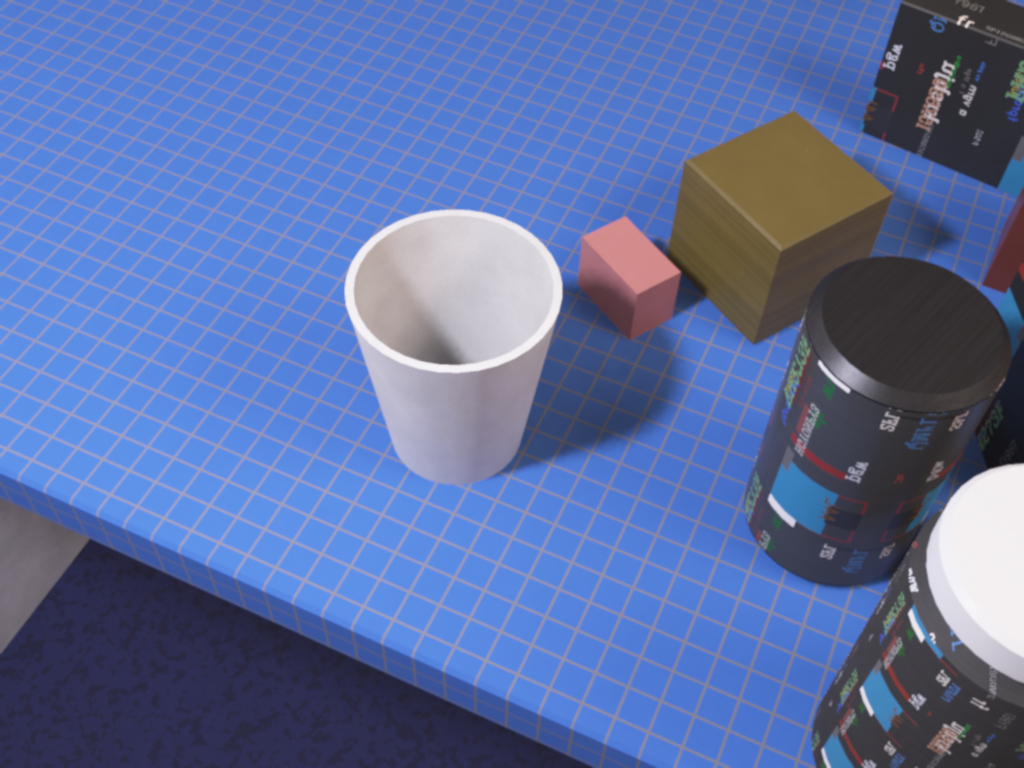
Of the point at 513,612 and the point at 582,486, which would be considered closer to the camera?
the point at 513,612

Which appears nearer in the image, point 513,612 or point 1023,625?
point 1023,625

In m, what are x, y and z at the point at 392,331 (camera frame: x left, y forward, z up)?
(0.048, 0.480, 0.021)

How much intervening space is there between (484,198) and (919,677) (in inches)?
13.25

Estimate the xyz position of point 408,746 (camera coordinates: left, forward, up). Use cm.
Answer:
(10.8, 125.2, -37.7)

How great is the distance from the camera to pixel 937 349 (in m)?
0.382

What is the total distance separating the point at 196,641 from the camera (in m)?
1.317

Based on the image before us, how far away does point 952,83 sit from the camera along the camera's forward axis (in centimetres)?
57.9

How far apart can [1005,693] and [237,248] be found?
1.282 ft

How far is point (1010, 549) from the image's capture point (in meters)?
0.312

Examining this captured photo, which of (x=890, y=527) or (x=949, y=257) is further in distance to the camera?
(x=949, y=257)

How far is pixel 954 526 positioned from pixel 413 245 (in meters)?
0.231

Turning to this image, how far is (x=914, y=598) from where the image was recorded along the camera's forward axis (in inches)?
12.79

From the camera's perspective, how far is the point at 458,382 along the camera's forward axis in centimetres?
41.8

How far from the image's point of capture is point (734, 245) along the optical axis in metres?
0.516

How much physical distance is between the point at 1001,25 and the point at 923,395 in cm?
26.9

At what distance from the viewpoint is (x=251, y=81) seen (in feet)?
2.101
